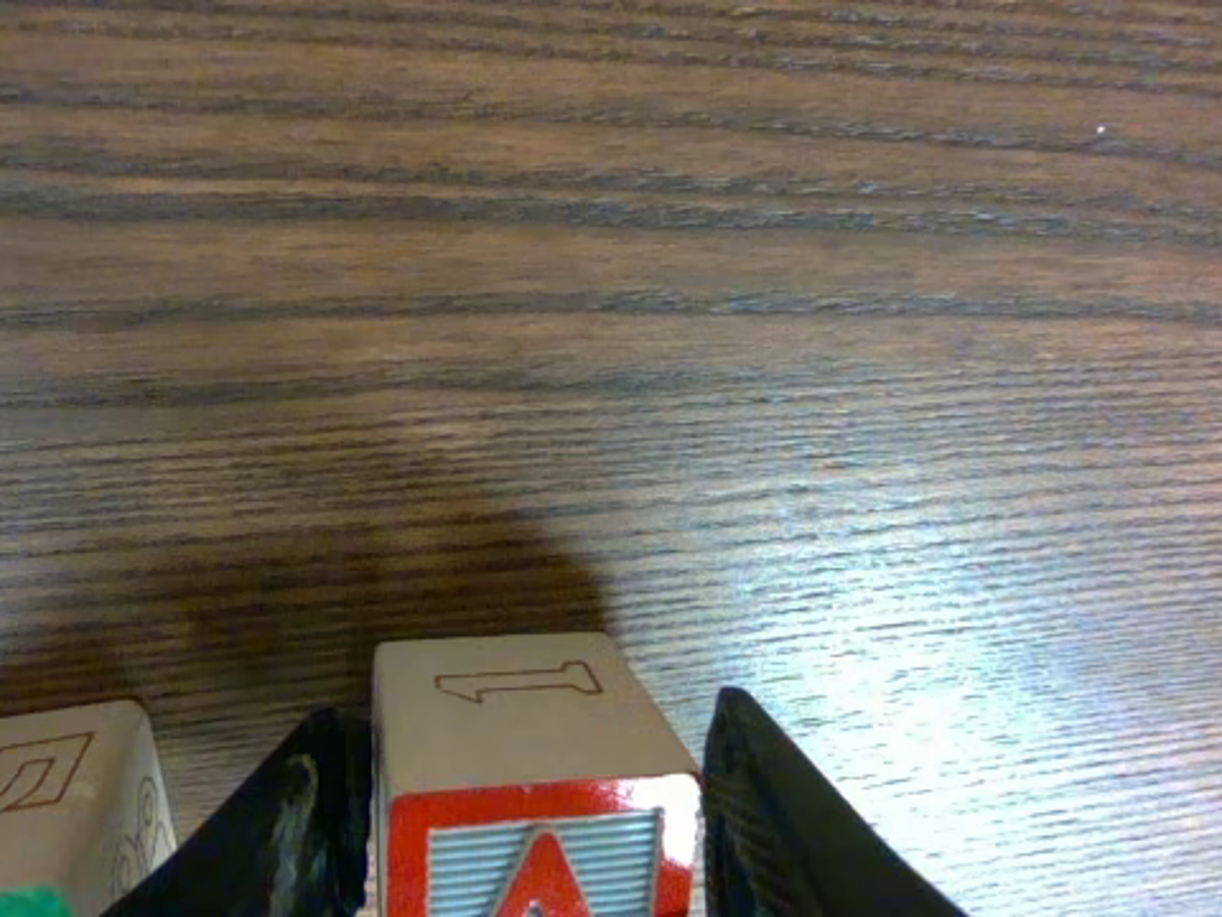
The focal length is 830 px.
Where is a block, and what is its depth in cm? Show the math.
Position in the image: (538, 775)
Edges: (378, 775), (696, 775)
Apparent size = 696 - 378 = 318 px
Real size ~ 3.0 cm
Distance from the camera = focal length * real size / apparent size = 830 * 3.0 / 318 = 7.8 cm
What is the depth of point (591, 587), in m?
0.107
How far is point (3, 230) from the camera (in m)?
0.085
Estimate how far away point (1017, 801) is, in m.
0.129
